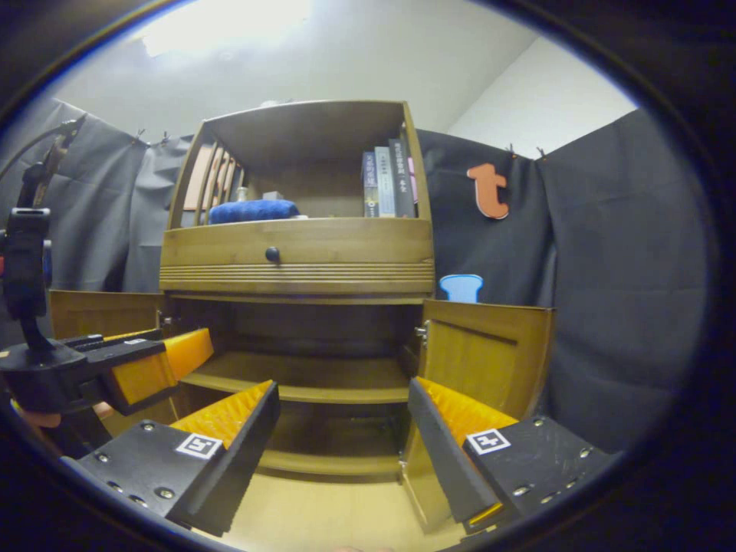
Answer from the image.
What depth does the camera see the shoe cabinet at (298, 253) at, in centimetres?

I'd estimate 41.3cm.

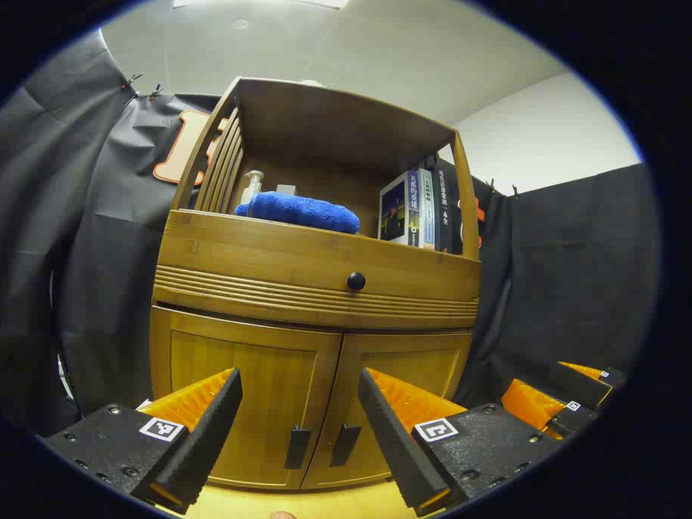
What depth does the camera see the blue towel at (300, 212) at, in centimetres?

I'd estimate 34.3cm.

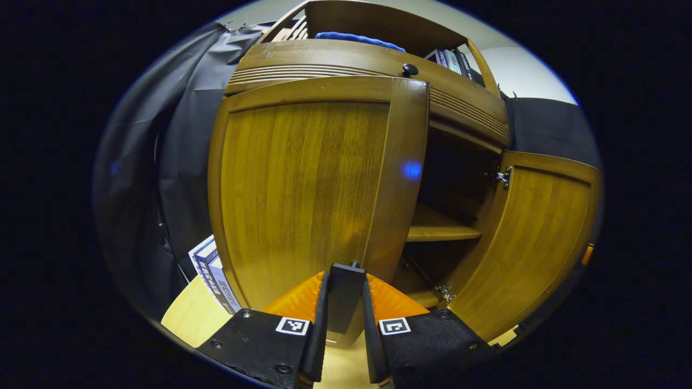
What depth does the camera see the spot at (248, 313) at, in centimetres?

I'd estimate 5.7cm.

